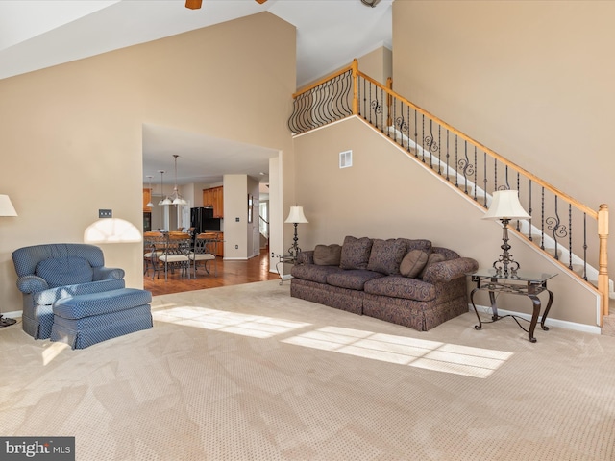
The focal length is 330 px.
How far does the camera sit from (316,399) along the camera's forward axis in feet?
6.79

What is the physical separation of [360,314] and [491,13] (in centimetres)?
486

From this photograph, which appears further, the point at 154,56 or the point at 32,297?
the point at 154,56

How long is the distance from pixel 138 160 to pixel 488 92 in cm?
543

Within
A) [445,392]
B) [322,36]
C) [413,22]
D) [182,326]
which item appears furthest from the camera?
[322,36]

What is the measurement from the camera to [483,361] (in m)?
2.64

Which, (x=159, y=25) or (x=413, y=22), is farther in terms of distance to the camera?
(x=413, y=22)

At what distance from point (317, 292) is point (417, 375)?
2.32 metres

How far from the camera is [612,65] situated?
3893mm

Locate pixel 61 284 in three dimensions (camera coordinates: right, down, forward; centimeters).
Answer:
(-273, 60, 362)

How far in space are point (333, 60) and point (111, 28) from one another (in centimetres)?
594

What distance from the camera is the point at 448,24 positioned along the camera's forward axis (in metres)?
5.44

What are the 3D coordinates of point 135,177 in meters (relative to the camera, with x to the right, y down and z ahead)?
(-2.59, -0.80, 4.89)

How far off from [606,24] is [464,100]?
177 cm

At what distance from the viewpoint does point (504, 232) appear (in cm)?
354

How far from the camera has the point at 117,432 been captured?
1.72 meters

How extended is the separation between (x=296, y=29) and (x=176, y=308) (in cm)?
632

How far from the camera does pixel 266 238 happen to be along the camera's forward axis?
14234 millimetres

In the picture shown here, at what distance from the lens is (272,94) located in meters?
6.63

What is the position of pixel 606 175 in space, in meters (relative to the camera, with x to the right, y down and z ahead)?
(3.65, -0.67, 3.96)

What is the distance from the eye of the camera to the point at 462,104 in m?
5.31

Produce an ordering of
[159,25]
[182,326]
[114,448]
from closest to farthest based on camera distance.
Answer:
[114,448] < [182,326] < [159,25]

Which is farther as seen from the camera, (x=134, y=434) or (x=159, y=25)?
(x=159, y=25)
